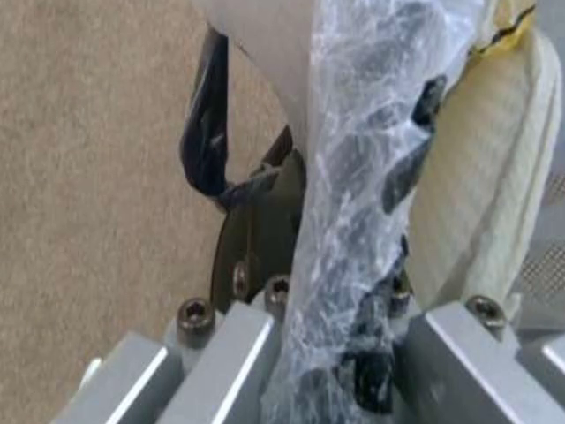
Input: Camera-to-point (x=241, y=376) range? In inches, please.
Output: about 3.1 inches
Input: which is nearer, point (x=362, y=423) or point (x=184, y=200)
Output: point (x=362, y=423)
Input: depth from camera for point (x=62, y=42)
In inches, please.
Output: about 15.4 inches
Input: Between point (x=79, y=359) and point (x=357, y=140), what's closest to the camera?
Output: point (x=357, y=140)
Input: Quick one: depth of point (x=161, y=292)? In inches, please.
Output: about 14.9 inches
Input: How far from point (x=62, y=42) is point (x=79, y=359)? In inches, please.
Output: about 8.6 inches
